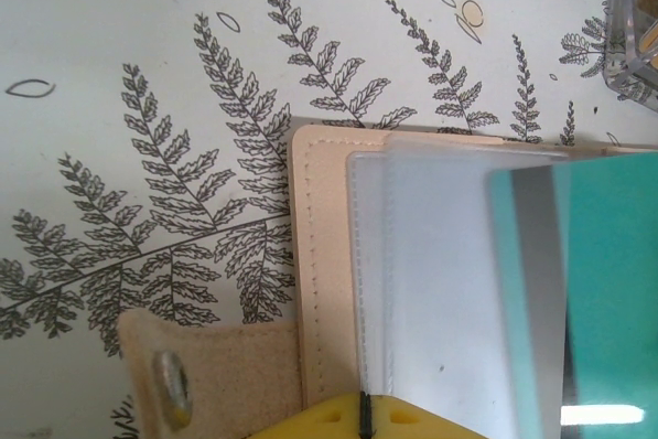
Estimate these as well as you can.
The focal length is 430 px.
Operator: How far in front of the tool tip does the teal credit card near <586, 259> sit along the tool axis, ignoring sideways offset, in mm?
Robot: 34mm
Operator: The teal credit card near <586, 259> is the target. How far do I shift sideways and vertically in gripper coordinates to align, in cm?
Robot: Right by 6cm, up by 2cm
